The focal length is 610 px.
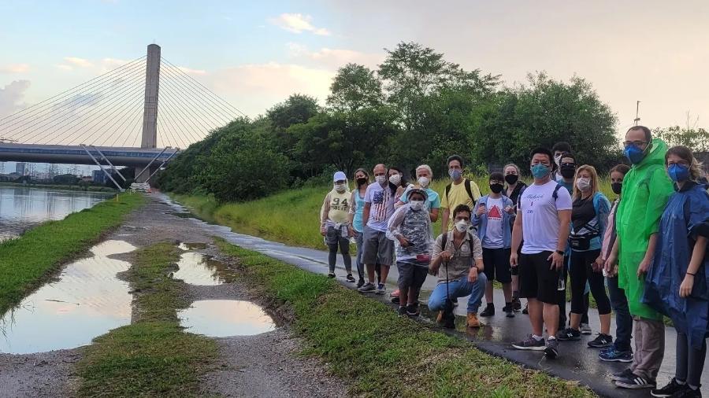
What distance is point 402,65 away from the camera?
1754 inches

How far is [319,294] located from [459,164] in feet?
9.19

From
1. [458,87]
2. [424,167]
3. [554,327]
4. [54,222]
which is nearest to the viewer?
[554,327]

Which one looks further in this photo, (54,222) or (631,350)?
(54,222)

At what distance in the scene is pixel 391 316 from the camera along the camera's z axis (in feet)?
22.3

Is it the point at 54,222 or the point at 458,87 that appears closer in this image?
the point at 54,222

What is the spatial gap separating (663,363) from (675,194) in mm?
1770

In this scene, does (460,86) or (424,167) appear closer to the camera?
(424,167)

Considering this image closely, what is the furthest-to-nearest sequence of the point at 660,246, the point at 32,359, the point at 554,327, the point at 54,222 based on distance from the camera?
1. the point at 54,222
2. the point at 32,359
3. the point at 554,327
4. the point at 660,246

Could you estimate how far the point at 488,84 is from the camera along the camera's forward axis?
4675cm

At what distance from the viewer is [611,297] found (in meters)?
5.16

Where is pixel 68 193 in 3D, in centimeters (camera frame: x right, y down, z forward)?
(-3534, -63, 7494)

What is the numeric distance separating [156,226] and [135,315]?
17372mm

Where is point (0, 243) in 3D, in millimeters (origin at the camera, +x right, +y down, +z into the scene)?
(-9191, 1155, 15719)

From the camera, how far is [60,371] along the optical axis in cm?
579

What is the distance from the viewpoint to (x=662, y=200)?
415cm

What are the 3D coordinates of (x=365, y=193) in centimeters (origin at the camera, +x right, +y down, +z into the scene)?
(15, -8, 816)

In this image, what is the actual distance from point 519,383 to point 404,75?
41545 mm

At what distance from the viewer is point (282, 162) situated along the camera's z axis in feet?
138

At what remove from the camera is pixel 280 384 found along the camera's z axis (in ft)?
18.7

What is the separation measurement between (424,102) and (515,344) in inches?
1235

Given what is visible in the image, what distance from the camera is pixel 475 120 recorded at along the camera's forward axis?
2847cm

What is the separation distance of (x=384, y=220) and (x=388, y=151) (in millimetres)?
29377
